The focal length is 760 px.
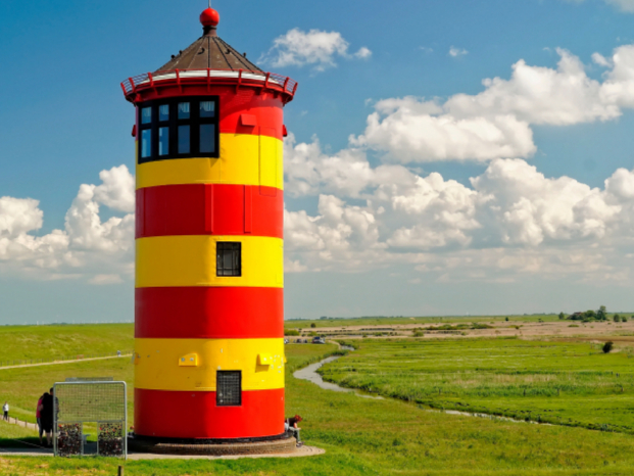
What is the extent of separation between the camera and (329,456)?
83.3 feet

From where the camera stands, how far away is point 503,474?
30458 millimetres

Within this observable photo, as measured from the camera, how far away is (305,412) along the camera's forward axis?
5221 centimetres

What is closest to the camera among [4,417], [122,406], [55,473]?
[55,473]

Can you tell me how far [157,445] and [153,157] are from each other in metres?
9.79

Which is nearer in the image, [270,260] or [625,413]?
[270,260]

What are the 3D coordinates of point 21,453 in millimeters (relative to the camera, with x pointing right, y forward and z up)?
(-9395, 24082, -6839)

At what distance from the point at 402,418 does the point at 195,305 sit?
27291mm

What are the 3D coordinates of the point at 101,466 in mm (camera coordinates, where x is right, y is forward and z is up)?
(-6170, 21669, -6531)

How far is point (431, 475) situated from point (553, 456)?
9006 millimetres

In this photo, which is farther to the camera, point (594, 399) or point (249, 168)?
point (594, 399)

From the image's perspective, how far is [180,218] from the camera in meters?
25.7

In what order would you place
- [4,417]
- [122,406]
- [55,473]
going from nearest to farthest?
[55,473] < [122,406] < [4,417]

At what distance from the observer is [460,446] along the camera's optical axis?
38.0 meters

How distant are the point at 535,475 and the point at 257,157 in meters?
16.8

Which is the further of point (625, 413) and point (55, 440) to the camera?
point (625, 413)

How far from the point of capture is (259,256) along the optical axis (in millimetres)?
26296

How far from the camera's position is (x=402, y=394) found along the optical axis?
64.0 m

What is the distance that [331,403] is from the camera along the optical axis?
57.7 meters

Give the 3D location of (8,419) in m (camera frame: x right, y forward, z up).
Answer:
(-17.89, 43.86, -10.51)

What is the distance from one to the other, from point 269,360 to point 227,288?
113 inches

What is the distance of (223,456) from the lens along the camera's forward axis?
80.2 feet

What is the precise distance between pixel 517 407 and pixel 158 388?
3742 cm
